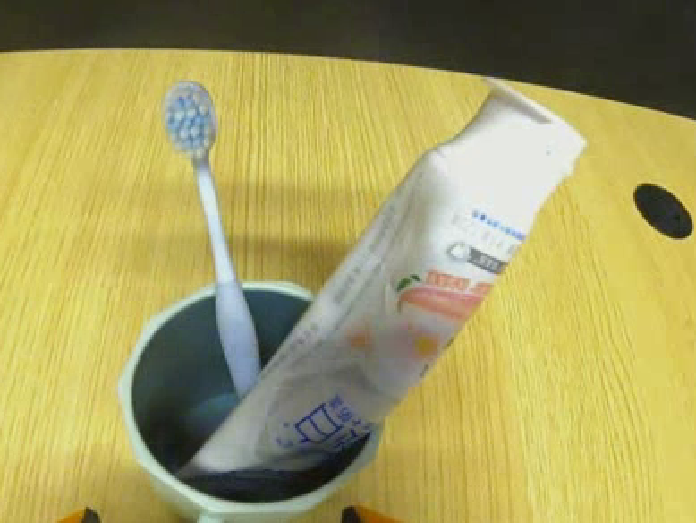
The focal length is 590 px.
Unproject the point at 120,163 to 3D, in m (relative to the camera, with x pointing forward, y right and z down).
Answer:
(0.294, -0.124, -0.063)

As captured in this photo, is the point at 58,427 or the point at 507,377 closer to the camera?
the point at 58,427

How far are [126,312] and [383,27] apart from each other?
27.4cm

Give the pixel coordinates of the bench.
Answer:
(637, 455)

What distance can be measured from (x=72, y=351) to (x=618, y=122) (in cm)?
42.7

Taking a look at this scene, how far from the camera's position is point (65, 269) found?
246 millimetres

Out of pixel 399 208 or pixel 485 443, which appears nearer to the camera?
pixel 399 208

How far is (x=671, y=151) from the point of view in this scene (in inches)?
16.15

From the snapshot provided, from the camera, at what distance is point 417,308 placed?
12.5cm

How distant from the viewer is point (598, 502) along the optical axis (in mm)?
228

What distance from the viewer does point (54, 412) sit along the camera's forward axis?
20.4 centimetres

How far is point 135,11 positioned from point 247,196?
18.1 centimetres

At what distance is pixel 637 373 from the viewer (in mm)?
275

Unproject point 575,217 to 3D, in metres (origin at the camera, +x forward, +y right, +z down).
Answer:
(0.335, 0.143, -0.030)

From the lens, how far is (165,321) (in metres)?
0.145

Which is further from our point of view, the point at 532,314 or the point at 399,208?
the point at 532,314

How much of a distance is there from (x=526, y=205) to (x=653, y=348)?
228 millimetres

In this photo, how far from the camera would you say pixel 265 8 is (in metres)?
0.345
